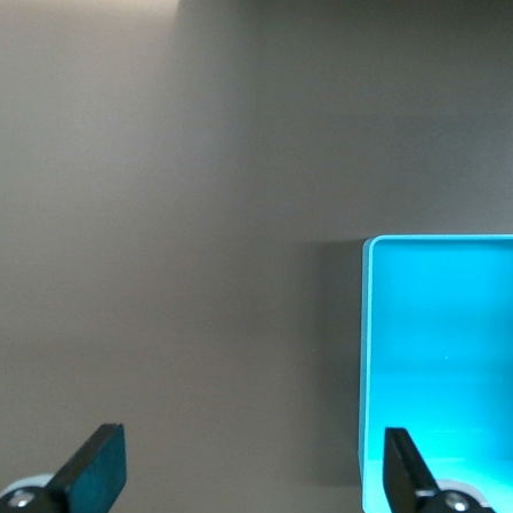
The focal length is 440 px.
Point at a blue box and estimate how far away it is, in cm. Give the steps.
Pixel: (479, 322)
Endpoints: (477, 488), (483, 236)
Size in the image = sqrt((483 - 477)**2 + (488 - 236)**2) = 252 px
Actual size ~ 32.2 cm
Depth = focal length * actual size / size in the image = 440 * 32.2 / 252 = 56.2 cm
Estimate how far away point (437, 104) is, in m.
0.529
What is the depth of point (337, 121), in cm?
53.3
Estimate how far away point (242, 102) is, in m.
0.532
